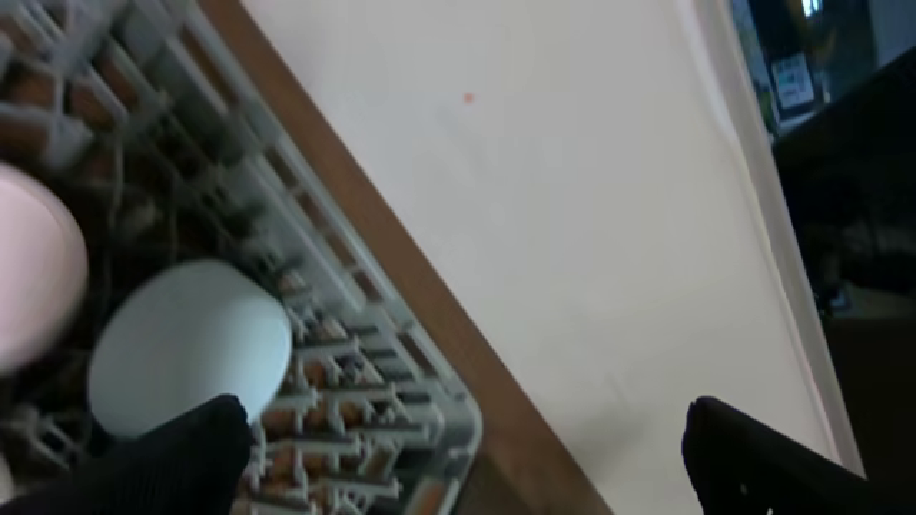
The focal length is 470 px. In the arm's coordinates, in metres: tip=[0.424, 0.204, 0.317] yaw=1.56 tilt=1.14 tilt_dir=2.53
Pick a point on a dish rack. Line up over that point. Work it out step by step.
Dish rack: pixel (140, 126)
Spot straight below the gripper: (51, 434)
Error right in the picture ≈ -0.014 m, ignoring height (the point only appears right of the landing spot because of the viewpoint)
Error up in the picture ≈ 0.197 m
Picture right, in the arm's axes = (cos(yaw), sin(yaw)) = (cos(1.56), sin(1.56)) = (0.011, 1.000)
Picture up, in the arm's axes = (-sin(yaw), cos(yaw)) = (-1.000, 0.011)
Move = error right * picture right + error up * picture up = -0.014 * (0.011, 1.000) + 0.197 * (-1.000, 0.011) = (-0.197, -0.012) m
Target = tip + move = (0.424, 0.204) + (-0.197, -0.012) = (0.227, 0.192) m
Length of the move = sqrt((-0.197)^2 + (-0.012)^2) = 0.197 m
Lined up before the move (within 0.02 m)? 0.197 >= 0.02, so no
